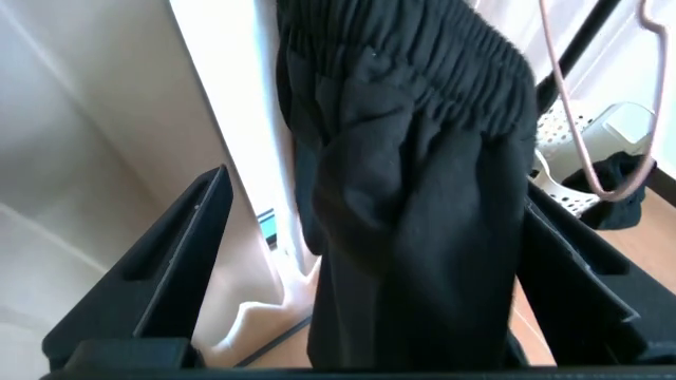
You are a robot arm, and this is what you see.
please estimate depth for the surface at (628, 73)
approx. 129.2 cm
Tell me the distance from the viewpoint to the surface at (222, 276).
approx. 91.5 cm
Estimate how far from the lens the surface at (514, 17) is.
approx. 70.1 cm
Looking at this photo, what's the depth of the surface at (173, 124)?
approx. 48.2 cm
